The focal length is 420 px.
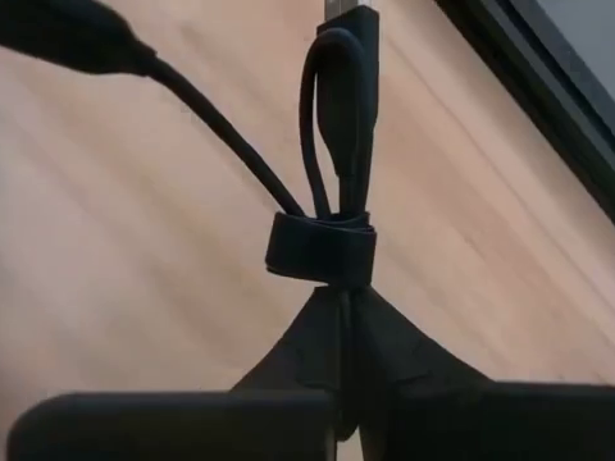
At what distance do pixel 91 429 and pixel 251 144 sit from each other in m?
0.16

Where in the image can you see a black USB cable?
(335,141)

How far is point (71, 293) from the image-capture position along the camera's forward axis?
164 mm

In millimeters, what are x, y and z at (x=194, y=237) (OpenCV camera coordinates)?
(-48, 3, 177)

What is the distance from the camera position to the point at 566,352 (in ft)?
0.72

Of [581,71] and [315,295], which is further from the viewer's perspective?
[581,71]

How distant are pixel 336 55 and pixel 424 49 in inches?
5.03

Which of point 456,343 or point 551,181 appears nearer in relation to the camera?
point 456,343

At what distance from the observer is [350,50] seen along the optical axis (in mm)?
102

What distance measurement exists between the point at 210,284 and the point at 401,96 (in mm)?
128

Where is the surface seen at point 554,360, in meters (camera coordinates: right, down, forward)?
(0.128, 0.068, 0.217)

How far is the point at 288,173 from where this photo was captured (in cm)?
18.9

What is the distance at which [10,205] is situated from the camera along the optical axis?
0.16 meters

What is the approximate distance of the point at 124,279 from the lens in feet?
0.55

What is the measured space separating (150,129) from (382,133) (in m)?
0.11

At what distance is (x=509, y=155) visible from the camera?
0.22 m

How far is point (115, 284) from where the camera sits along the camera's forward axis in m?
0.17

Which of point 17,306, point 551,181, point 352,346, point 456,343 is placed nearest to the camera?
point 352,346
